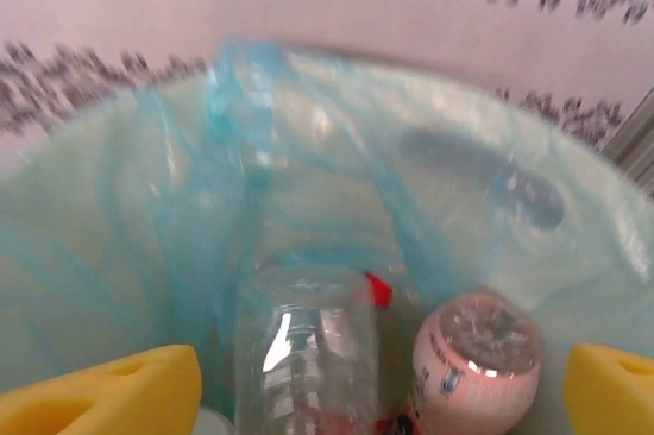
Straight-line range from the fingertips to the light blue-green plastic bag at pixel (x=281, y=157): 13.6 cm.
